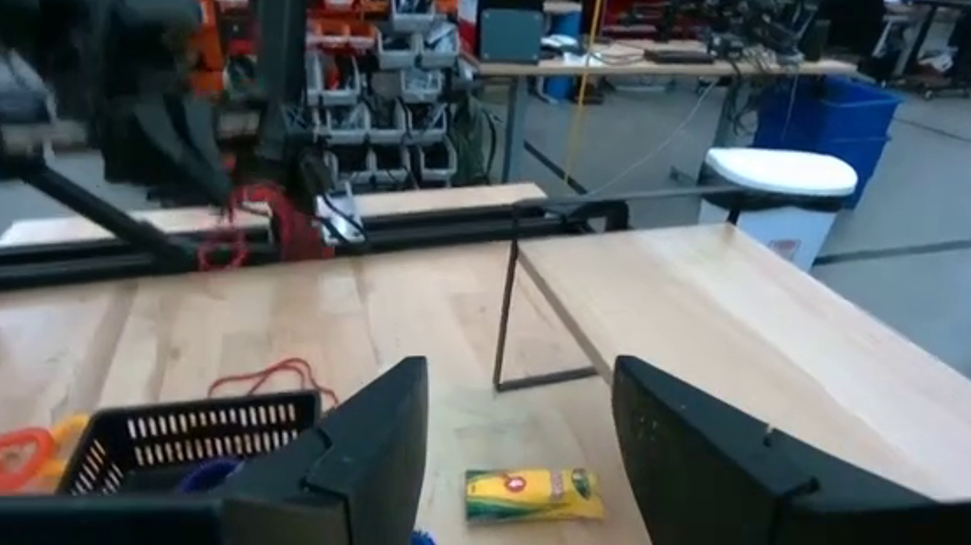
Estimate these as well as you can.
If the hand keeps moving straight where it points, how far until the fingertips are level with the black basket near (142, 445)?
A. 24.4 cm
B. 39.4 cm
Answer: A
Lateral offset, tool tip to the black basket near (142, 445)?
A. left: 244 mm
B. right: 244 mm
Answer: A
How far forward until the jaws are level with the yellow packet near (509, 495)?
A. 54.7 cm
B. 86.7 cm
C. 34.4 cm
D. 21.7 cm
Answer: D
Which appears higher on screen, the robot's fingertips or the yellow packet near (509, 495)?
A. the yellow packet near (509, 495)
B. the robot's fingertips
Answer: B
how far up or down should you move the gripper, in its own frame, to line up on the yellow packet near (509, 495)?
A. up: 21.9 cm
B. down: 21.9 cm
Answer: B
